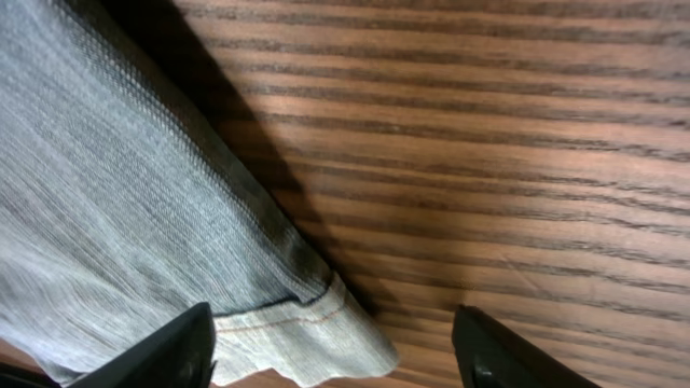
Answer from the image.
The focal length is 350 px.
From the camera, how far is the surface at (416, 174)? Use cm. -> 7.8 cm or so.
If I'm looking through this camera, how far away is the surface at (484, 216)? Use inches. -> Somewhere near 3.1 in.
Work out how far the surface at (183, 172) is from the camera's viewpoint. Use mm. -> Roughly 87 mm.
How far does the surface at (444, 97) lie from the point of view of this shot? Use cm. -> About 6.7 cm from the camera.
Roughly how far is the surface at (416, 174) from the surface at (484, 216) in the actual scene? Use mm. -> Just about 18 mm.
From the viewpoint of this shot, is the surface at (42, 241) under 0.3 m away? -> Yes.
